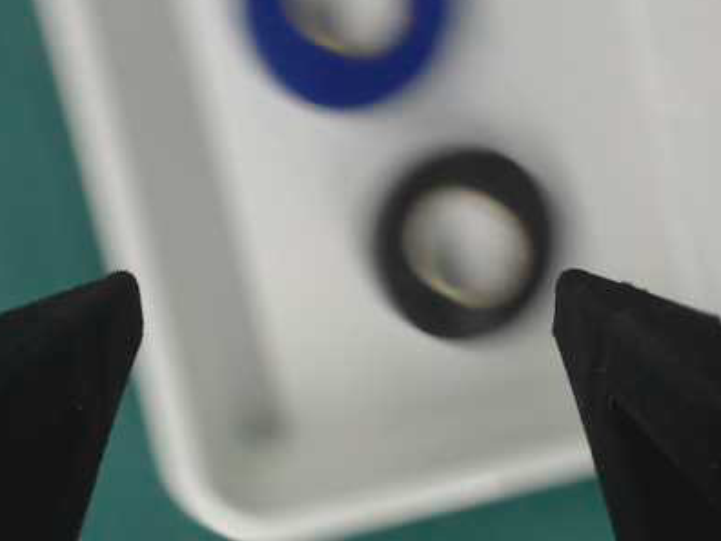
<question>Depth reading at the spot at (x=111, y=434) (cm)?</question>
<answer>39.9 cm</answer>
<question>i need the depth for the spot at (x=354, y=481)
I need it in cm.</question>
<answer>39.4 cm</answer>
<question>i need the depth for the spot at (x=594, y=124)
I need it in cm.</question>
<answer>42.5 cm</answer>
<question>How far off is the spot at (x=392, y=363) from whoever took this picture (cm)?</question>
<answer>41.6 cm</answer>
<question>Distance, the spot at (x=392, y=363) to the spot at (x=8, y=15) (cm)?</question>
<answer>17.4 cm</answer>
